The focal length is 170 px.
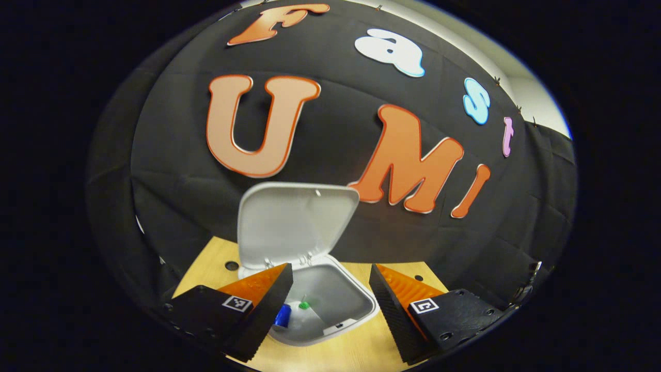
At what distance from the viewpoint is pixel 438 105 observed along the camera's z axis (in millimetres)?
393

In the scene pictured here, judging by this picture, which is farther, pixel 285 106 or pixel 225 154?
pixel 225 154

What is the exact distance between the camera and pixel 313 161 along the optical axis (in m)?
0.440

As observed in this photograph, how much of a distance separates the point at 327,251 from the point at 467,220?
0.843 m

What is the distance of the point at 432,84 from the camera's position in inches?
14.06

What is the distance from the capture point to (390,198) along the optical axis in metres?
0.524

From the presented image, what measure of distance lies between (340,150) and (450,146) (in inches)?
16.43

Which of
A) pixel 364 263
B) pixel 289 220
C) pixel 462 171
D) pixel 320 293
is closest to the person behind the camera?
pixel 289 220

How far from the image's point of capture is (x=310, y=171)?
45.6 cm

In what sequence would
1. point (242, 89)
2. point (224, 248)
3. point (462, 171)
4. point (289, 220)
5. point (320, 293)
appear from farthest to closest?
point (224, 248), point (462, 171), point (320, 293), point (242, 89), point (289, 220)

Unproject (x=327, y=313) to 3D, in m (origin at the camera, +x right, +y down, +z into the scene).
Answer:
(-0.006, 0.432, 0.381)

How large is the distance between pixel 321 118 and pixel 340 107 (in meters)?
0.059

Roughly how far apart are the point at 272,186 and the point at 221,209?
45.8 cm

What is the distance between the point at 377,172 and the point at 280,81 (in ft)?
1.292

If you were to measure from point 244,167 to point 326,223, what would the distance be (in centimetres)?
30.7

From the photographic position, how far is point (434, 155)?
18.39 inches

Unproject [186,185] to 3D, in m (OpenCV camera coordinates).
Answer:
(-0.514, -0.025, 0.431)

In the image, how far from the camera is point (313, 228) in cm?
30.7

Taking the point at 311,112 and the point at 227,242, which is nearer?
the point at 311,112

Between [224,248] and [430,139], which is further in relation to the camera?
[224,248]

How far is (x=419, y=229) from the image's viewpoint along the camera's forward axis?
63.7 centimetres

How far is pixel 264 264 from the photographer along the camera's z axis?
11.14 inches

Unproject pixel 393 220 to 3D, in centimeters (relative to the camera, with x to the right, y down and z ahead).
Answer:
(24.3, 12.5, 58.7)
